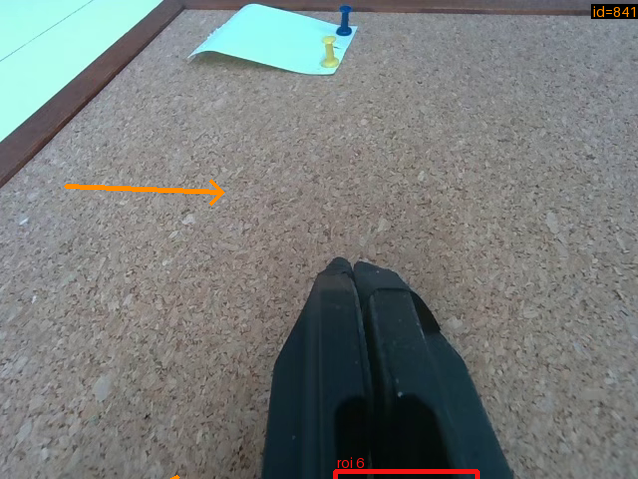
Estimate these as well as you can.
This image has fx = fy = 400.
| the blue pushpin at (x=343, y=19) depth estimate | 0.196 metres |
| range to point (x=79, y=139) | 0.160 metres |
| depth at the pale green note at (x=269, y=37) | 0.200 metres |
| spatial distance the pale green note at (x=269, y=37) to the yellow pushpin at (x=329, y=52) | 0.040 metres |
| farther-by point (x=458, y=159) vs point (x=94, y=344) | 0.033 metres |
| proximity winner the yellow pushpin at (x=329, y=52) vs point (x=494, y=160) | Point (x=494, y=160) |
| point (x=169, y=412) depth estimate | 0.090 metres |
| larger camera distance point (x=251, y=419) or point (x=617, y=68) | Point (x=617, y=68) |
